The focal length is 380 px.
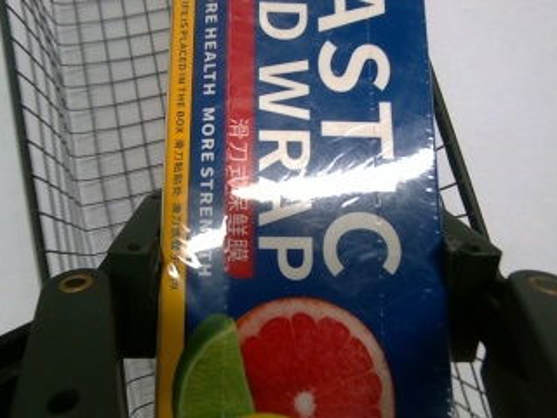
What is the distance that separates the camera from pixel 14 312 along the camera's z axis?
0.190 m

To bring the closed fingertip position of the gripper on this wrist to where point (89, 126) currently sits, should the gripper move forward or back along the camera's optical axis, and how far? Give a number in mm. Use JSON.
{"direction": "forward", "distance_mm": 95}

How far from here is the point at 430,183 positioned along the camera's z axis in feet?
0.261

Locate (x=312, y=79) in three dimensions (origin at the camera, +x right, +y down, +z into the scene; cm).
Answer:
(0.7, -2.8, 8.1)

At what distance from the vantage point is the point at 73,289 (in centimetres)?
6.6

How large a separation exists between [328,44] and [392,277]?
0.051 m

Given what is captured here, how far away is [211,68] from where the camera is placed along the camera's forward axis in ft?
0.264

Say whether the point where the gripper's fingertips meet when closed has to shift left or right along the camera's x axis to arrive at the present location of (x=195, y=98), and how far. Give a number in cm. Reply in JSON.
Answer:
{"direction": "left", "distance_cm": 1.8}

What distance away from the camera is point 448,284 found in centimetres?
7.6

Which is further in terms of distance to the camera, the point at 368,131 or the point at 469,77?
the point at 469,77

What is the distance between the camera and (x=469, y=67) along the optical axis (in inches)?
9.56

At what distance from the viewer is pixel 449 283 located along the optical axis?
76 mm

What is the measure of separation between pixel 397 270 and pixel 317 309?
1.7cm

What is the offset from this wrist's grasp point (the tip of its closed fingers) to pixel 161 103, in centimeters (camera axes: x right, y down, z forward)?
(-6.8, -6.3, 10.2)

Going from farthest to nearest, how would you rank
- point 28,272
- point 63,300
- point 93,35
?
point 93,35 > point 28,272 > point 63,300

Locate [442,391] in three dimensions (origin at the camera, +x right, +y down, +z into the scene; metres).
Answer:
(0.030, 0.034, 0.072)

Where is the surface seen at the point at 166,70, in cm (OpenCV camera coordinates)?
(-6.6, -8.2, 21.8)

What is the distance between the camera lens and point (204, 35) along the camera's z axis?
81 mm

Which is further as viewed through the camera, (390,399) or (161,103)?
(161,103)

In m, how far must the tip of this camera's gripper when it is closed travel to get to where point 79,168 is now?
0.147

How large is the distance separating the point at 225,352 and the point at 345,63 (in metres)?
0.064

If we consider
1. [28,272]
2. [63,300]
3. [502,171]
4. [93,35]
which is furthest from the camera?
[502,171]

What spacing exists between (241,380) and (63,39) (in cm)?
22.9

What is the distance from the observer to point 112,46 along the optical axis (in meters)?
0.215

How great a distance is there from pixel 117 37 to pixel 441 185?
21.0 cm

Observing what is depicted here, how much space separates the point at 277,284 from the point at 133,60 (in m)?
0.195
